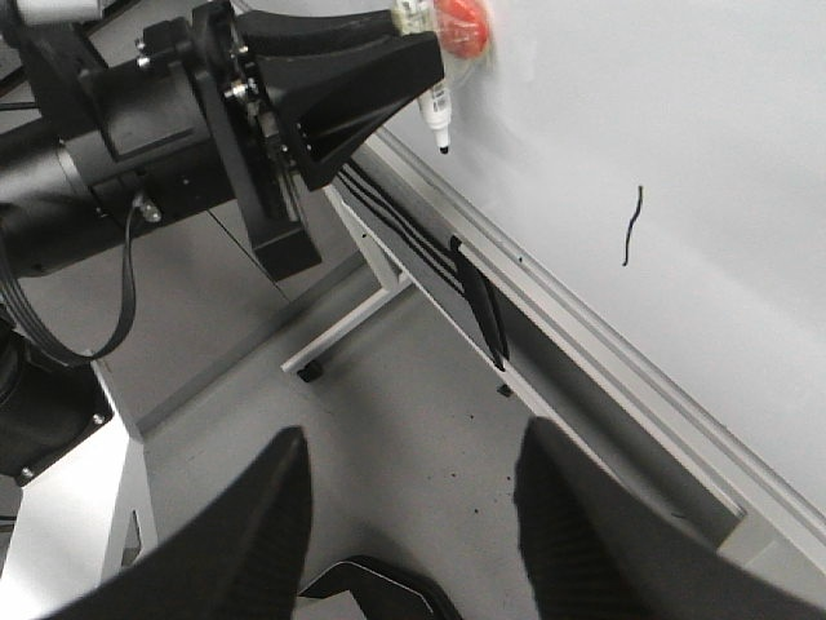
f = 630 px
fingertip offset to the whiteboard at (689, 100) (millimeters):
right by 81 / up by 59 / forward by 97
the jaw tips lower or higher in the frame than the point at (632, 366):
lower
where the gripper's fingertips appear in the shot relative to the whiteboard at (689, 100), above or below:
below
